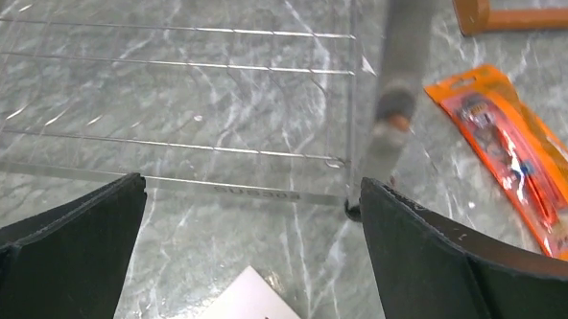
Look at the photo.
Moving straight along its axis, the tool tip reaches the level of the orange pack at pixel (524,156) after 0.105m.
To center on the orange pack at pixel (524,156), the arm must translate right.
